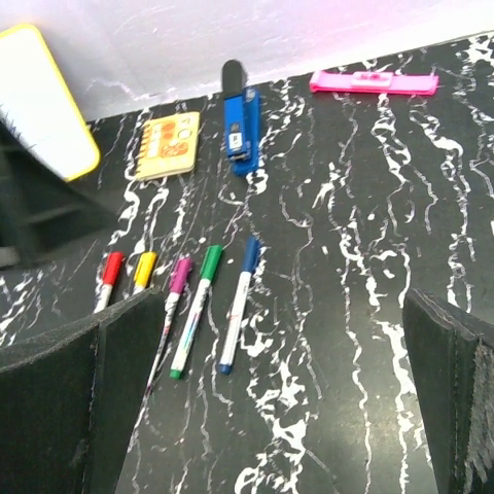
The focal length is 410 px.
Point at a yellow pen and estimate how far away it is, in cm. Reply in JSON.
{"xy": [145, 265], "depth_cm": 44.4}
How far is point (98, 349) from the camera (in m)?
0.10
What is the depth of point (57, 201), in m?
0.24
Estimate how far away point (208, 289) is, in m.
0.42
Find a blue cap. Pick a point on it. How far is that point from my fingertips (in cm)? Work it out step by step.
Where the fingertips would meet: at (283, 296), depth: about 14.9 cm
Blue cap: at (250, 259), depth: about 41.7 cm
Forward = object depth - fingertip depth = 41.7 - 14.9 = 26.8 cm
Right of the fingertips: about -4.8 cm
Down from the fingertips: about -0.7 cm
Straight-line distance = sqrt(forward^2 + right^2 + down^2) = sqrt(26.8^2 + (-4.8)^2 + (-0.7)^2) = 27.2 cm
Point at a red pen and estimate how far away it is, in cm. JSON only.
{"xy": [113, 262], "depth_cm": 45.6}
